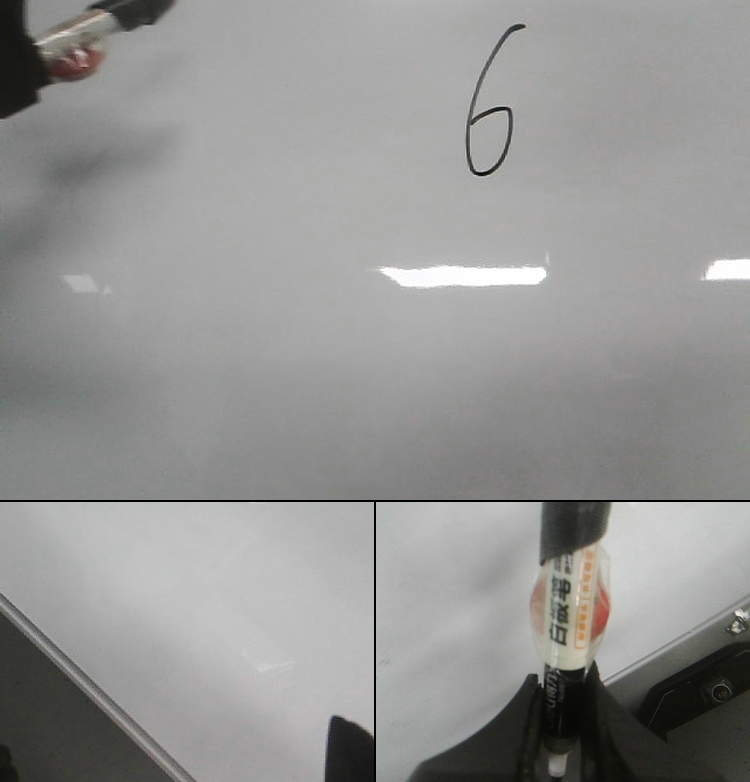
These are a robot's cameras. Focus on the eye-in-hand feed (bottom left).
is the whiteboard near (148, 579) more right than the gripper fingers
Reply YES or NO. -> NO
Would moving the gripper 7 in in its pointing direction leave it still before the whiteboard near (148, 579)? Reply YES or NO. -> YES
